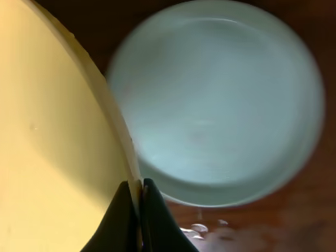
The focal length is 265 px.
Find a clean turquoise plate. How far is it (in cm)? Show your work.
Position in the image: (222, 102)
Endpoints: (186, 3), (257, 198)
Apparent size = √((257 − 186)² + (198 − 3)²) = 208 px
Actual size ≈ 19.3 cm
Distance from the camera = focal length × actual size / apparent size = 265 × 19.3 / 208 = 24.6 cm
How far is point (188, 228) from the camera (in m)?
0.262
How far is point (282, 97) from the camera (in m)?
0.237
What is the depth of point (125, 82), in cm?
26.4
